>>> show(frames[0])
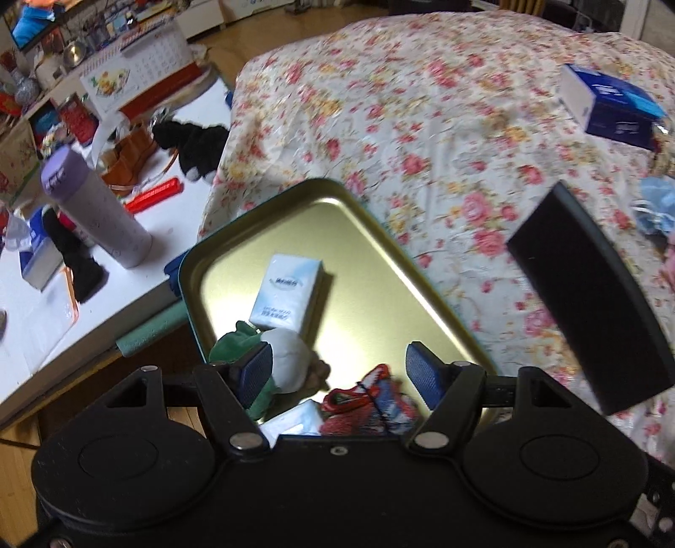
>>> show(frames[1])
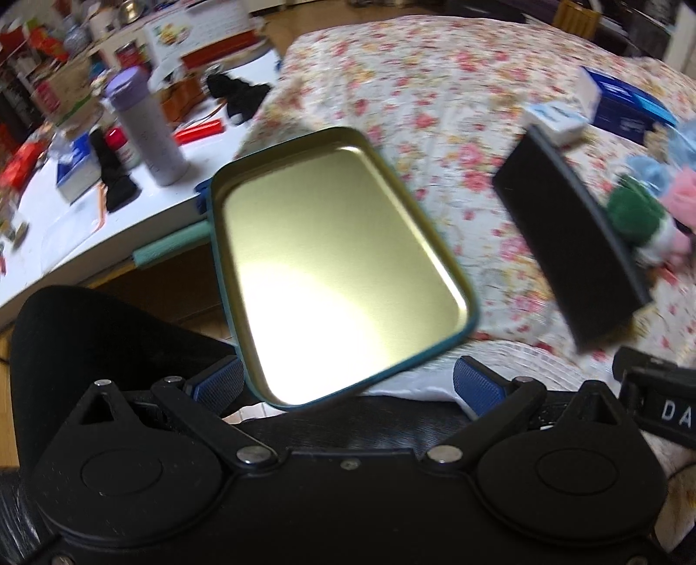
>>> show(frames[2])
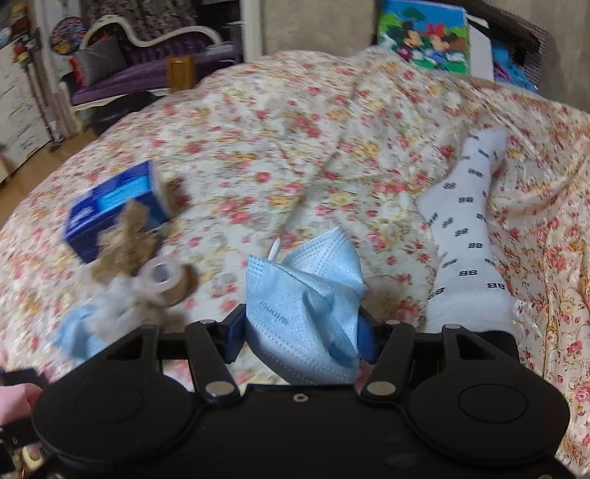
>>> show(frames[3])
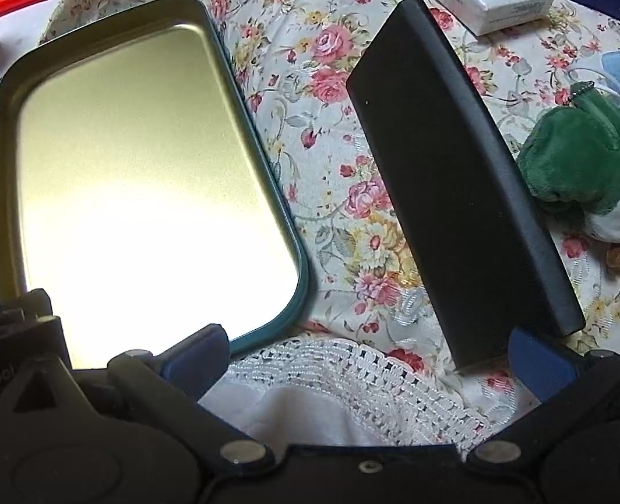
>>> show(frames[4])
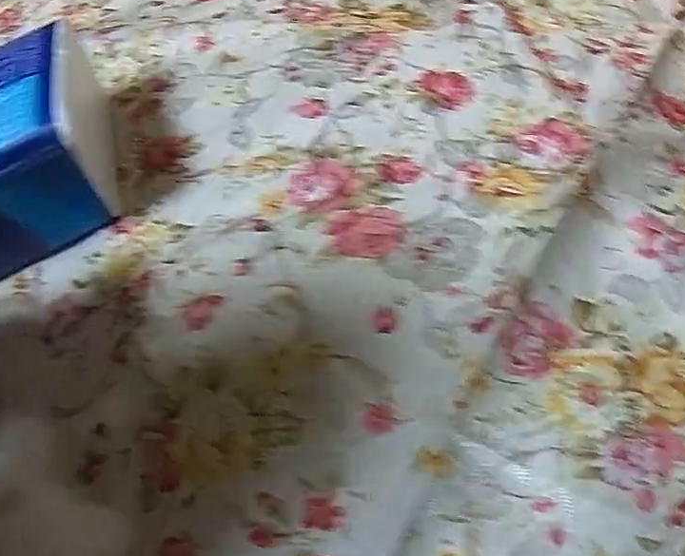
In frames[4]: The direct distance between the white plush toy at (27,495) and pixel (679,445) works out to 197 mm.
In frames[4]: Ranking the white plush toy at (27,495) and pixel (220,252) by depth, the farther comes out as pixel (220,252).
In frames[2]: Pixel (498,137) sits 300 mm from the camera.
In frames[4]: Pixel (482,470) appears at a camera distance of 179 mm.
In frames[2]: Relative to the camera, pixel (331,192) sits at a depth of 347 mm.
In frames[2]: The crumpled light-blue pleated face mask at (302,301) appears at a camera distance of 113 mm.
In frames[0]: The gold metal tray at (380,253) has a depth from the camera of 303 mm.
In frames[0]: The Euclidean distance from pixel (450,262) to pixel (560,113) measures 268 mm.
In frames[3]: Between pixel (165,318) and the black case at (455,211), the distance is 179 mm.
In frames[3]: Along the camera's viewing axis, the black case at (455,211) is 170 mm out.
